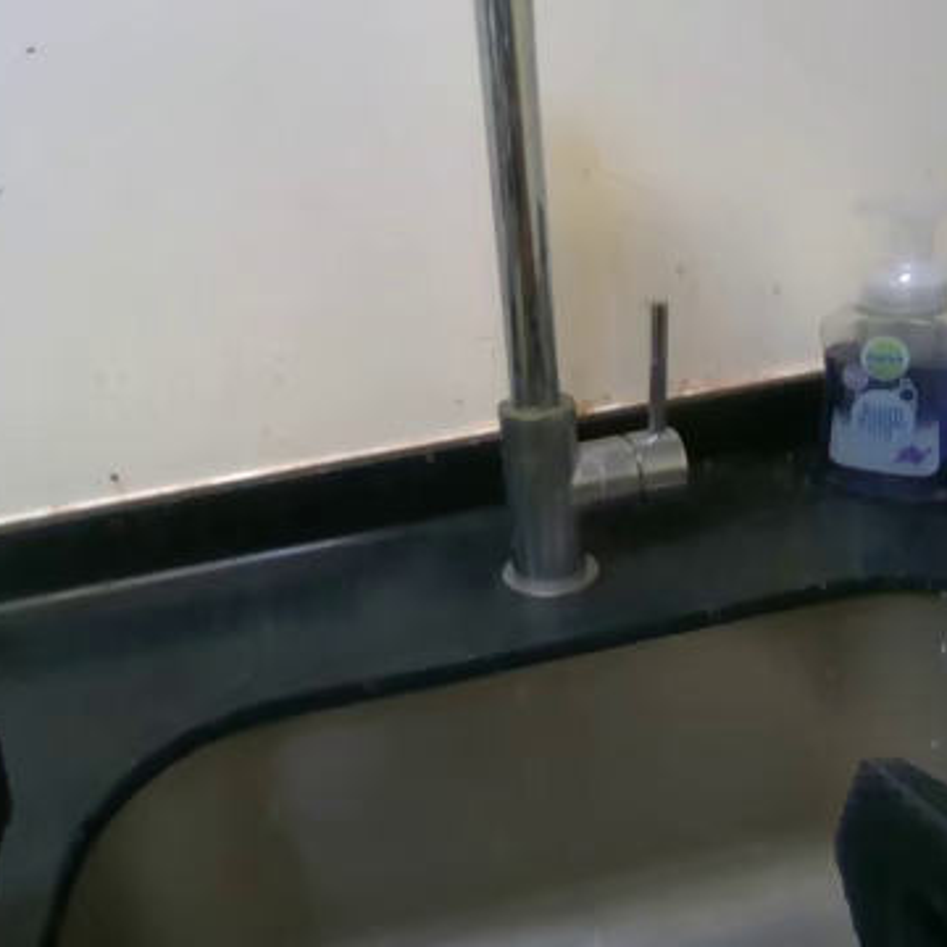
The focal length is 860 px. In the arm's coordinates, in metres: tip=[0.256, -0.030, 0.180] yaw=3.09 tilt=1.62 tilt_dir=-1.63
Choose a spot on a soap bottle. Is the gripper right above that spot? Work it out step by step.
Soap bottle: pixel (903, 340)
Spot straight below the gripper: below the picture
Gap right in the picture ≈ 0.233 m
Gap up in the picture ≈ 0.371 m
Picture right, in the arm's axes = (cos(yaw), sin(yaw)) = (cos(3.09), sin(3.09)) = (-0.999, 0.052)
Picture up, in the arm's axes = (-sin(yaw), cos(yaw)) = (-0.052, -0.999)
Move = gap right × picture right + gap up × picture up = 0.233 × (-0.999, 0.052) + 0.371 × (-0.052, -0.999) = (-0.252, -0.359) m
Target = tip + move = (0.256, -0.030) + (-0.252, -0.359) = (0.004, -0.389) m
Distance to move = √((-0.252)² + (-0.359)²) = 0.439 m
Lined up (within 0.02 m)? 0.439 ≥ 0.02, so no
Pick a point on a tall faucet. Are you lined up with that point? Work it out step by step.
Tall faucet: pixel (569, 474)
Spot straight below the gripper: below the picture
Gap right in the picture ≈ 0.046 m
Gap up in the picture ≈ 0.307 m
Picture right, in the arm's axes = (cos(yaw), sin(yaw)) = (cos(3.09), sin(3.09)) = (-0.999, 0.052)
Picture up, in the arm's axes = (-sin(yaw), cos(yaw)) = (-0.052, -0.999)
Move = gap right × picture right + gap up × picture up = 0.046 × (-0.999, 0.052) + 0.307 × (-0.052, -0.999) = (-0.062, -0.304) m
Target = tip + move = (0.256, -0.030) + (-0.062, -0.304) = (0.194, -0.334) m
Distance to move = √((-0.062)² + (-0.304)²) = 0.310 m
Lined up (within 0.02 m)? 0.310 ≥ 0.02, so no
